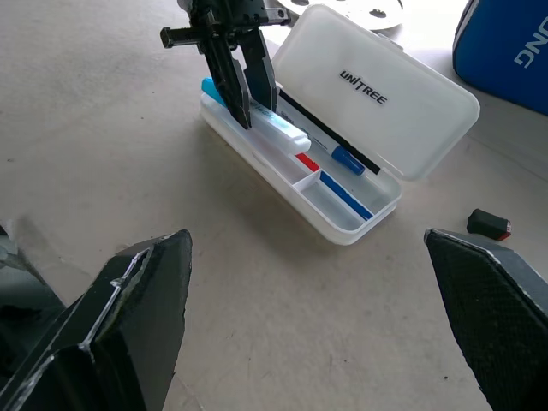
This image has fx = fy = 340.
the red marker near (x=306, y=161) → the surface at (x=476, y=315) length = 0.226 m
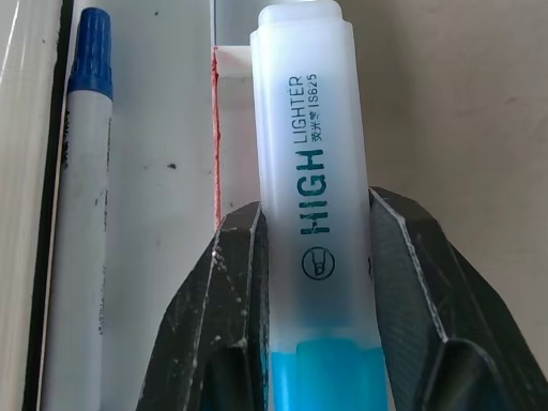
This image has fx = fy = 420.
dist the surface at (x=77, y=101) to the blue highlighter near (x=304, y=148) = 0.064 m
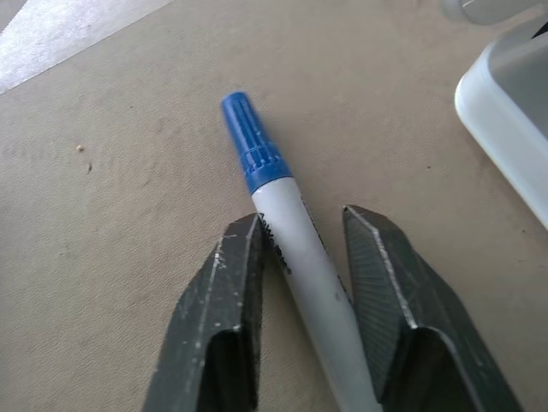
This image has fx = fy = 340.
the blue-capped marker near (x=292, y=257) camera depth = 0.098 m
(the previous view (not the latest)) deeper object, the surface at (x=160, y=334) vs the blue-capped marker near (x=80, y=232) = the blue-capped marker near (x=80, y=232)
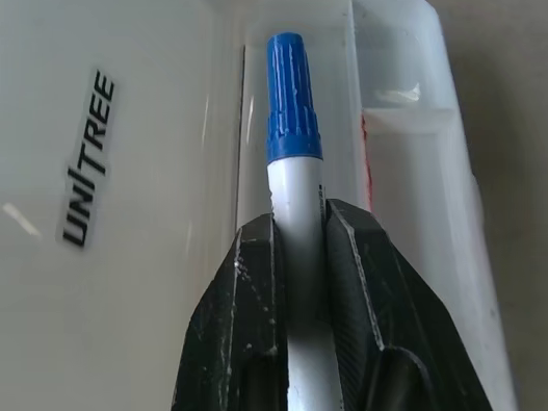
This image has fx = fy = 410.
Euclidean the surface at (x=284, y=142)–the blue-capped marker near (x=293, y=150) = 0.003 m
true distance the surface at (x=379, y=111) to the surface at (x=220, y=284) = 0.111 m
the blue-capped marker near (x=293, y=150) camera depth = 0.094 m
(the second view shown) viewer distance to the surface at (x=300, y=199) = 0.096 m
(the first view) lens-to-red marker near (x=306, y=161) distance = 0.292 m
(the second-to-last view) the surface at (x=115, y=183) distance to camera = 0.113 m
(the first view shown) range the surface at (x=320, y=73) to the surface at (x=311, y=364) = 0.259 m
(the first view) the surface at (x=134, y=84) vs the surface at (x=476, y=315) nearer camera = the surface at (x=476, y=315)
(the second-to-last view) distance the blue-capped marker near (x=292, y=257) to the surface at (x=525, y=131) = 0.072 m
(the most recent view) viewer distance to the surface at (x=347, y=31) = 0.172 m
